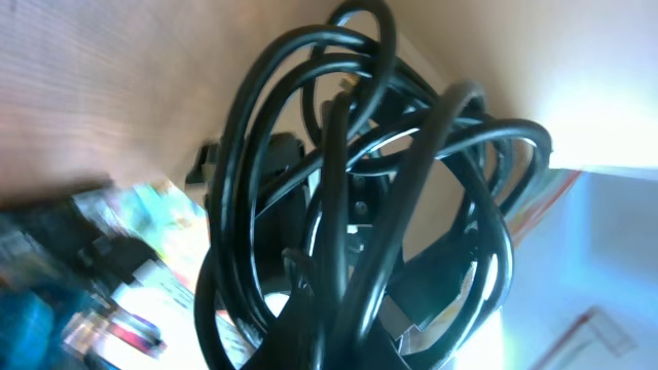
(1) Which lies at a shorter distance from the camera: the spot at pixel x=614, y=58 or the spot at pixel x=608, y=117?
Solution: spot at pixel x=614, y=58
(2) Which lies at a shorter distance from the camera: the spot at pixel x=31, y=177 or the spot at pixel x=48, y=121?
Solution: spot at pixel x=48, y=121
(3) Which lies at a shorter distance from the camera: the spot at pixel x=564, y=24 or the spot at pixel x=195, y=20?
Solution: spot at pixel x=195, y=20
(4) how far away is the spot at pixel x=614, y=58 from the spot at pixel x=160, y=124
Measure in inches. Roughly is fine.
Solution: 31
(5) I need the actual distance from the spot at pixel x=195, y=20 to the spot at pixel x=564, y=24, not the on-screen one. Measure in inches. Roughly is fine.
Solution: 24
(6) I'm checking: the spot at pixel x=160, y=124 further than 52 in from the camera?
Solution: no
